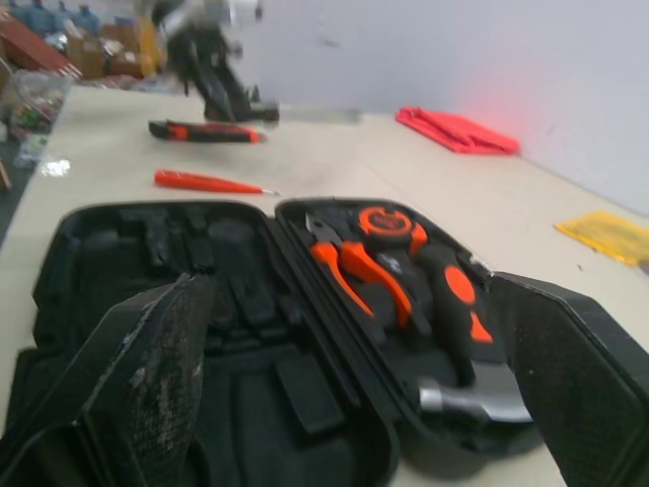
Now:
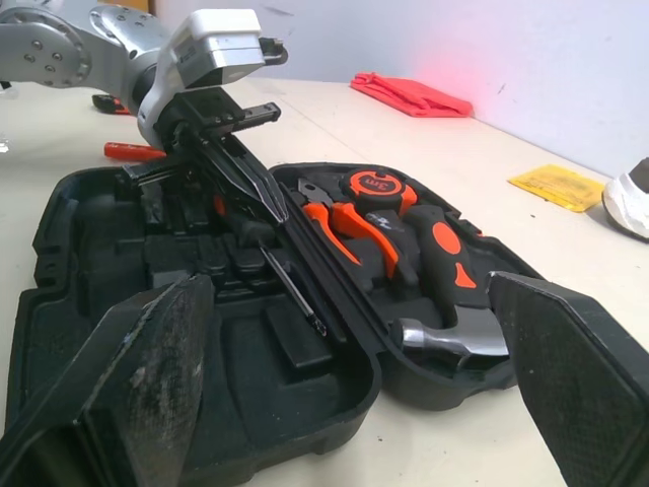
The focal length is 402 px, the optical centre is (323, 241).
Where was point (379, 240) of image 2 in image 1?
[390, 285]
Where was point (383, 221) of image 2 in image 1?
[394, 263]
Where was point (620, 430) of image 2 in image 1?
on the gripper
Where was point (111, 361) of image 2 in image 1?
on the gripper
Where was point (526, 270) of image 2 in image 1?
hidden
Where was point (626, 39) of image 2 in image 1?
out of view
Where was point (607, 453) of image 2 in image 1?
on the gripper
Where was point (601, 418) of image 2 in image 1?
on the gripper
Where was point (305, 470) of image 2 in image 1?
out of view
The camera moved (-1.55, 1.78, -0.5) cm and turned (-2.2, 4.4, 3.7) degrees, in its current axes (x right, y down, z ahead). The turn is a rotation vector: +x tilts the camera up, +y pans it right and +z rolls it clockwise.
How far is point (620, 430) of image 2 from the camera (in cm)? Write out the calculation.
Same point in image 1: it moves with the camera, so can't triangulate
Estimated depth: about 5.8 cm
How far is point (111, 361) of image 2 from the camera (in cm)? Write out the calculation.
Same point in image 1: it moves with the camera, so can't triangulate
Estimated depth: about 5.8 cm
